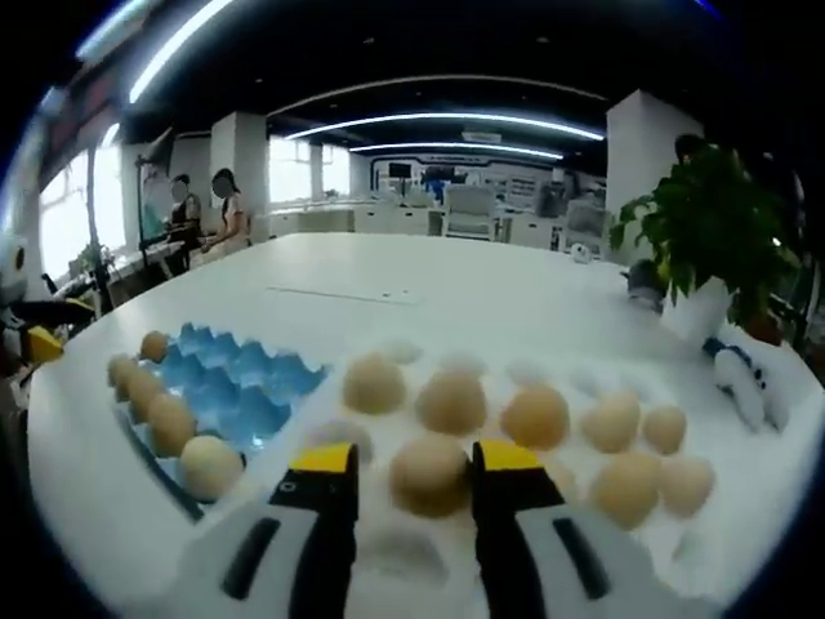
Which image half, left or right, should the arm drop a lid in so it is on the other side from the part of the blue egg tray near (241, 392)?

Right.

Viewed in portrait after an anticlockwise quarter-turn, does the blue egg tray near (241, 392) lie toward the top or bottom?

Bottom.

